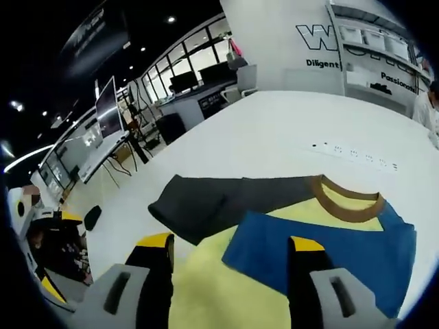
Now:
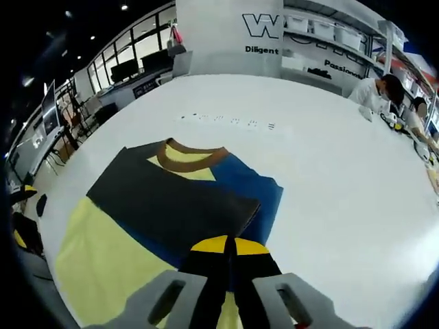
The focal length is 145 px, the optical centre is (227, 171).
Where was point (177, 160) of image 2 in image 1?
[346, 207]
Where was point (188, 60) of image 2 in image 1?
[254, 74]
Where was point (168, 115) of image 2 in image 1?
[290, 138]
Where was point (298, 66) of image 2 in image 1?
[361, 82]
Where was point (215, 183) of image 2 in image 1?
[384, 234]
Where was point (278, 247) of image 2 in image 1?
out of view
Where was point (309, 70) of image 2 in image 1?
[371, 85]
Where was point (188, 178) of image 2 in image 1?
[362, 230]
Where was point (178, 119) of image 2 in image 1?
[309, 146]
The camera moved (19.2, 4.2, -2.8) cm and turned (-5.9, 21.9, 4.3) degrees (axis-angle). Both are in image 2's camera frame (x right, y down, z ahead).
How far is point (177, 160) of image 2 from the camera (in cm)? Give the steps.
Match in image 1: (346, 207)
Lens distortion: too large to triangulate
Depth ~ 24.0 cm
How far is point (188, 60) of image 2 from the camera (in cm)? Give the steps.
Match in image 1: (254, 74)
Lens distortion: too large to triangulate
Depth ~ 150.6 cm
